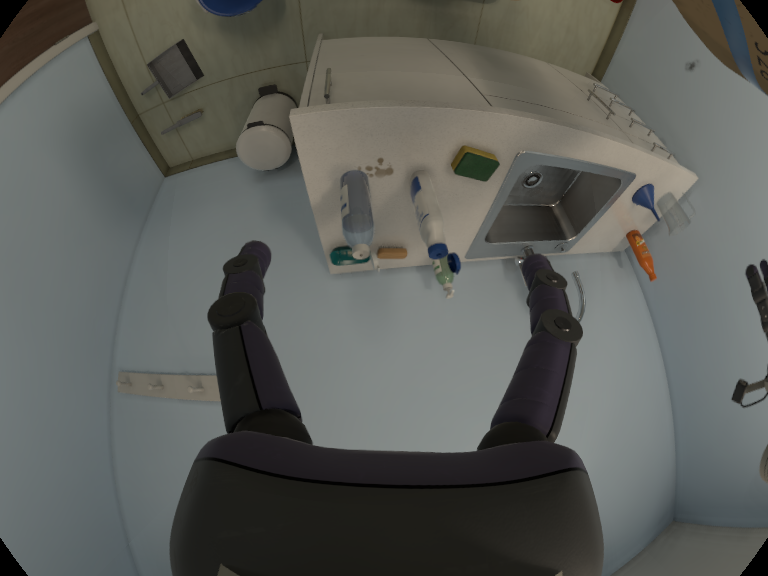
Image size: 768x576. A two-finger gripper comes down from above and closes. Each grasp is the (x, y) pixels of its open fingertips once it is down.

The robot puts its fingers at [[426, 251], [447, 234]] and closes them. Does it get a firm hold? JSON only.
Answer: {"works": true}

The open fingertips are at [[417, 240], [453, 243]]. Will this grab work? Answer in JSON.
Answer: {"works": true}

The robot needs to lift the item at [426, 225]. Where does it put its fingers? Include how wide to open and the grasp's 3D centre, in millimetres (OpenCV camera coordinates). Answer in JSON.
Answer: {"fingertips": [[419, 246], [451, 237]], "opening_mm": 66, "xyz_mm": [102, -91, 532]}

